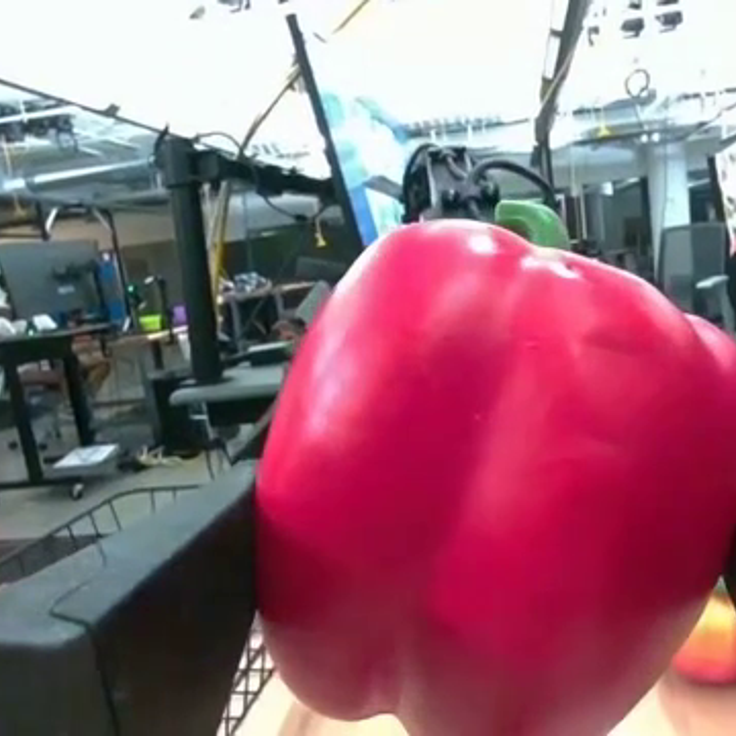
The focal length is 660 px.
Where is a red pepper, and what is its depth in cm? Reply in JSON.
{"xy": [506, 467], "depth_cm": 8.3}
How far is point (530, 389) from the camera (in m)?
0.083
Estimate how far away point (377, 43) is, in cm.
436.6
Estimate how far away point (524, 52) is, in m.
4.398
